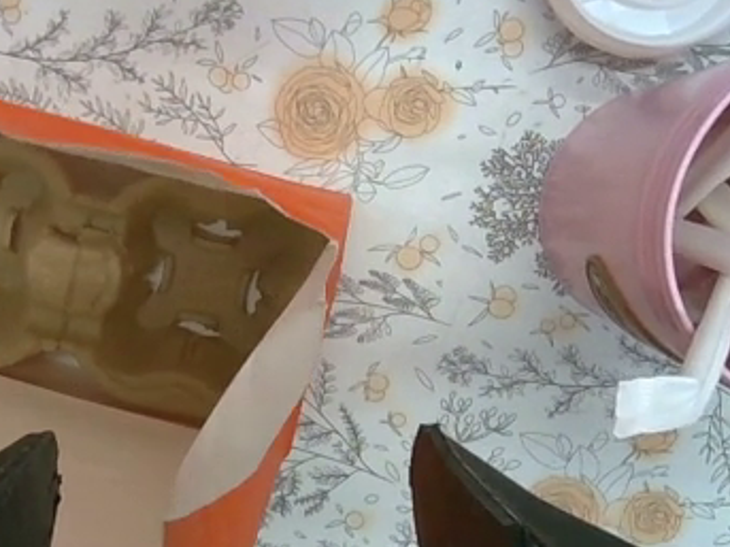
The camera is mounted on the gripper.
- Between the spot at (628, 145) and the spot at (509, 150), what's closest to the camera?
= spot at (628, 145)
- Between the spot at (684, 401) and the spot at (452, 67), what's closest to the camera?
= spot at (684, 401)
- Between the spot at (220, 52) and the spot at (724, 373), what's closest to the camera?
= spot at (724, 373)
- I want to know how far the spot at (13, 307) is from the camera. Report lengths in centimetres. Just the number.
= 34.3
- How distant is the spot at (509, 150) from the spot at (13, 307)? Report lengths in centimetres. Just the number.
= 22.8
